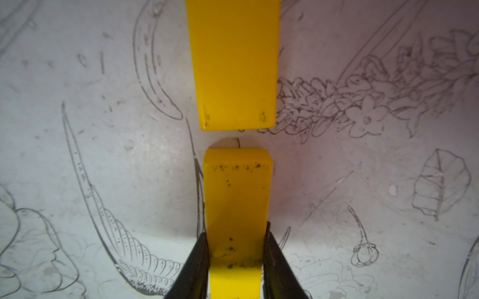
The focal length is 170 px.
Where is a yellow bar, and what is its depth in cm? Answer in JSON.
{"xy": [237, 169], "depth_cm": 7.1}
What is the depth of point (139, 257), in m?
0.11
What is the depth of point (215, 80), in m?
0.06
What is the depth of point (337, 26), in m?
0.07
